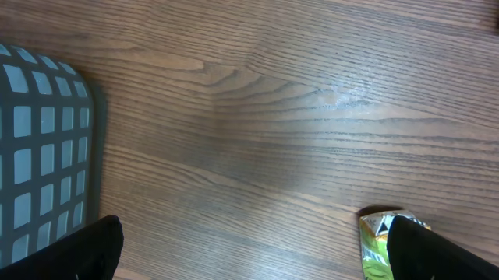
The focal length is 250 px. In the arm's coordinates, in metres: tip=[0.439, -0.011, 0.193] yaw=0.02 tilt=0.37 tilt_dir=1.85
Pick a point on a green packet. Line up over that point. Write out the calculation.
Green packet: pixel (375, 222)
Spot straight below the gripper: (266, 152)
Gap right in the picture ≈ 0.121 m
Gap up in the picture ≈ -0.074 m
Picture right, in the arm's axes = (cos(yaw), sin(yaw)) = (cos(0.02), sin(0.02)) = (1.000, 0.020)
Picture up, in the arm's axes = (-sin(yaw), cos(yaw)) = (-0.020, 1.000)
Move = gap right × picture right + gap up × picture up = 0.121 × (1.000, 0.020) + (-0.074) × (-0.020, 1.000) = (0.122, -0.072) m
Goal = tip + move = (0.439, -0.011) + (0.122, -0.072) = (0.561, -0.083) m
Length of the move = √(0.122² + (-0.072)²) = 0.142 m
Lined up before moving (within 0.02 m)? 0.142 ≥ 0.02, so no
